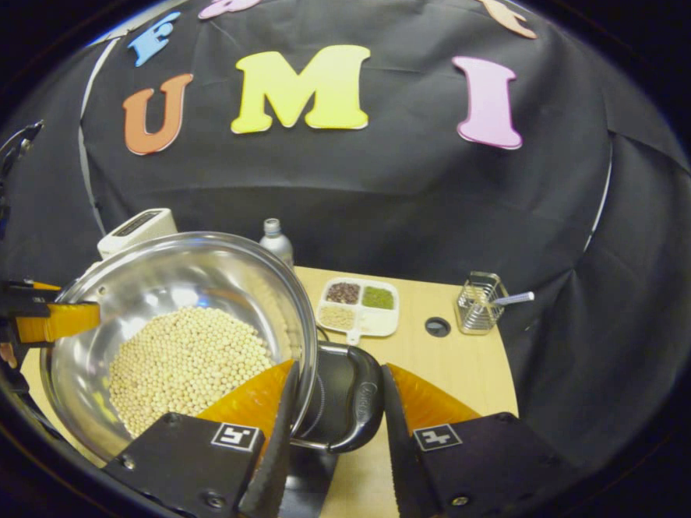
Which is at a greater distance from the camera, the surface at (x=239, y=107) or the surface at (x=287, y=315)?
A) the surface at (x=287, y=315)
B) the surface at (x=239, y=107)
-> B)
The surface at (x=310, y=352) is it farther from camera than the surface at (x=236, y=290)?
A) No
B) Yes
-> A)
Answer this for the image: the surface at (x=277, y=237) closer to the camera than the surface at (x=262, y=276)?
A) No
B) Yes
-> A)
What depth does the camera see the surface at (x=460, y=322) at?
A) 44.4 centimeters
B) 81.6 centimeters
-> A)
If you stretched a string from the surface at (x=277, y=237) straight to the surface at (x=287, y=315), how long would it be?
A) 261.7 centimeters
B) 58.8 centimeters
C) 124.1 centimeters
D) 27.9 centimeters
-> D)
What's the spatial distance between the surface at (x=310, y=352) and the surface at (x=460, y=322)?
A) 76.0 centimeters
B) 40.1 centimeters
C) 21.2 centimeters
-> B)
